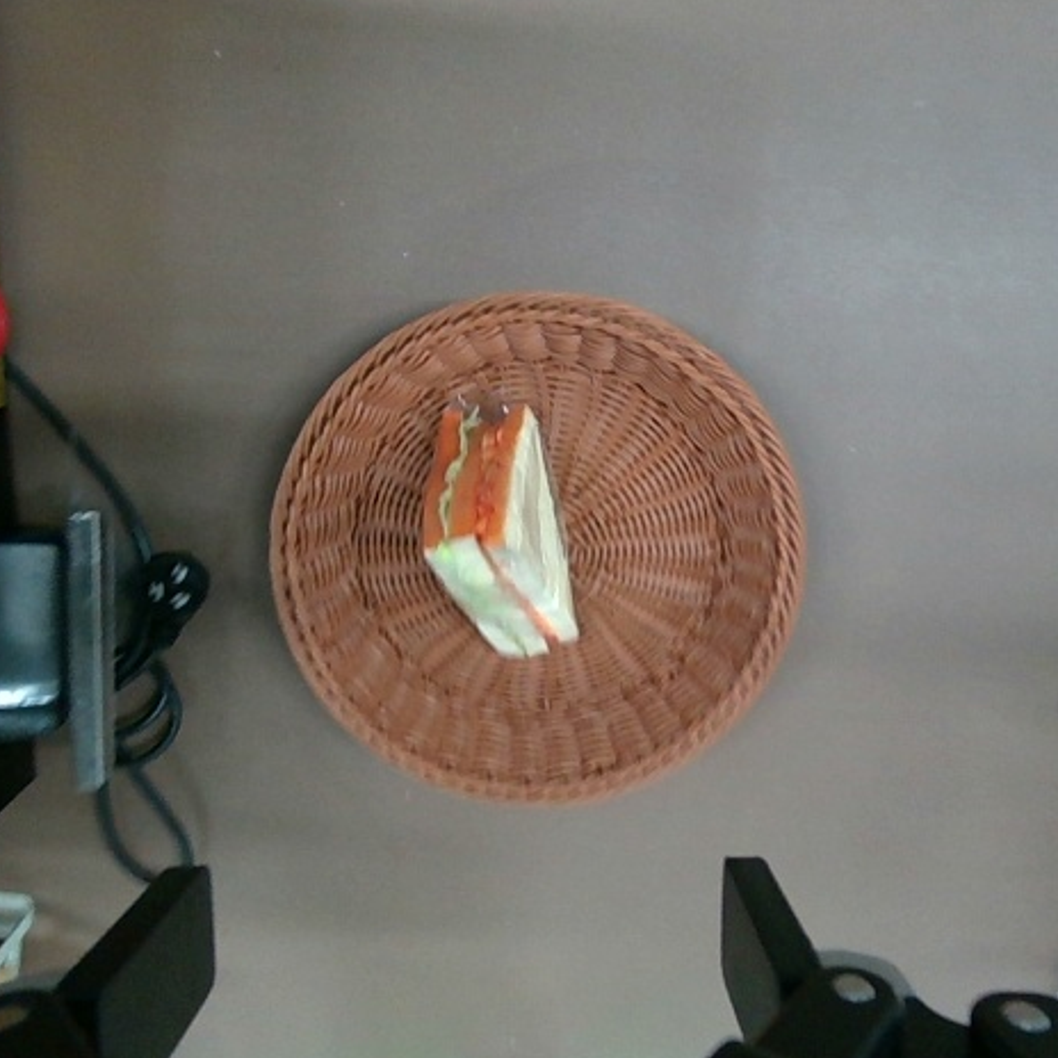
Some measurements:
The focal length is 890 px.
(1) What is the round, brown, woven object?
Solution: It is a shallow wicker basket.
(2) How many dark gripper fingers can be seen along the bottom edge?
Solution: There are two gripper fingers.
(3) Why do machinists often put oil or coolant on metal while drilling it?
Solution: It reduces heat and friction, which helps the drill bit last longer.
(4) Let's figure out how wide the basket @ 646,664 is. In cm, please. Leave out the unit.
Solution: 29.3
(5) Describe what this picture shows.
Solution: A wedge-shaped sandwich sits in a round brown wicker basket on a grey surface, with a black cable and some equipment at the left and dark gripper fingers at the bottom corners.
